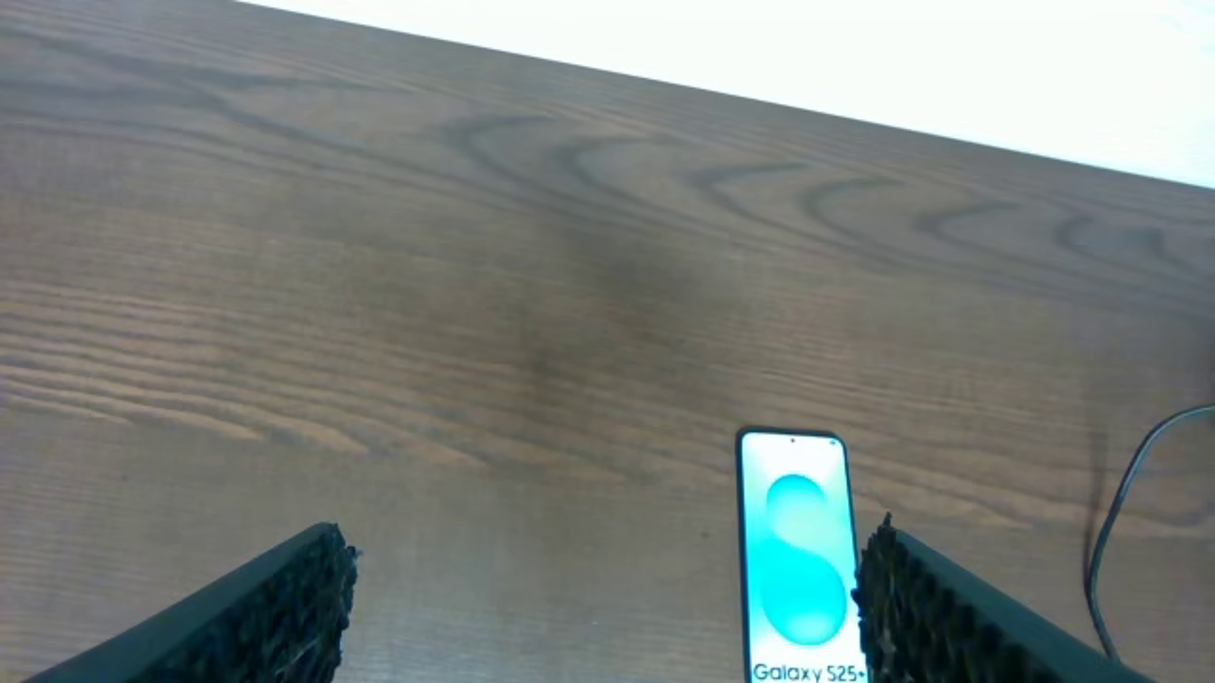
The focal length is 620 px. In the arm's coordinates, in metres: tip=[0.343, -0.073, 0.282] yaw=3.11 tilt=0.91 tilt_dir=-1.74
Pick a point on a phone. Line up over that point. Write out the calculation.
Phone: pixel (794, 490)
Going straight down, the gripper lands at: (517, 610)
Gap right in the picture ≈ 0.173 m
Gap up in the picture ≈ 0.074 m
Picture right, in the arm's axes = (cos(yaw), sin(yaw)) = (cos(3.11), sin(3.11)) = (-1.000, 0.032)
Picture up, in the arm's axes = (-sin(yaw), cos(yaw)) = (-0.032, -1.000)
Move = gap right * picture right + gap up * picture up = 0.173 * (-1.000, 0.032) + 0.074 * (-0.032, -1.000) = (-0.175, -0.068) m
Goal = tip + move = (0.343, -0.073) + (-0.175, -0.068) = (0.168, -0.141) m
Length of the move = sqrt((-0.175)^2 + (-0.068)^2) = 0.188 m
Lined up already (within 0.02 m)? 0.188 >= 0.02, so no
